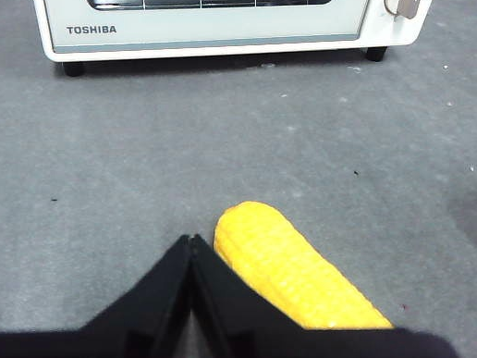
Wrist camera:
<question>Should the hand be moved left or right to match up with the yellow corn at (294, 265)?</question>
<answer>Right.</answer>
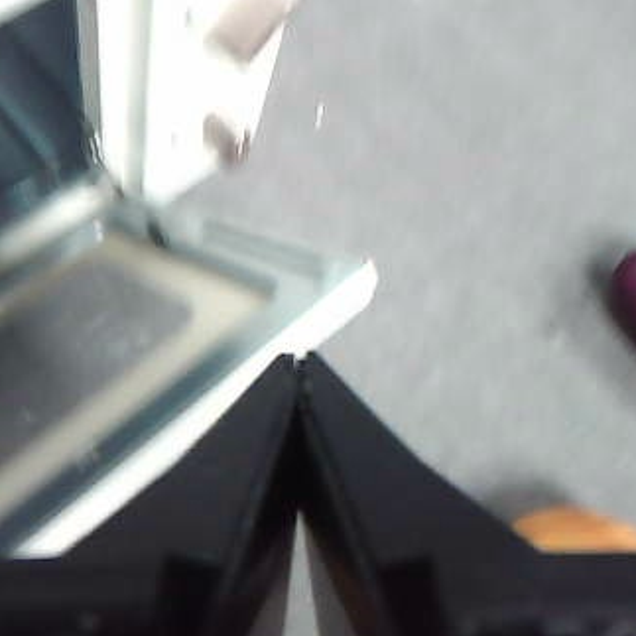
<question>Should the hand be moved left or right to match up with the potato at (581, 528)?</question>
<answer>Right.</answer>
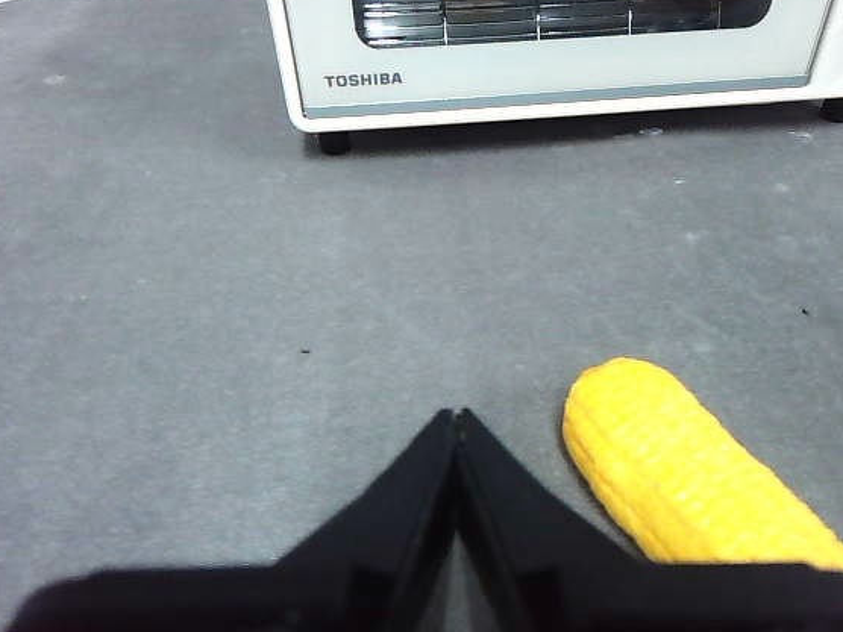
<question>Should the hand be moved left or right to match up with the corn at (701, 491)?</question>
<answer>Right.</answer>
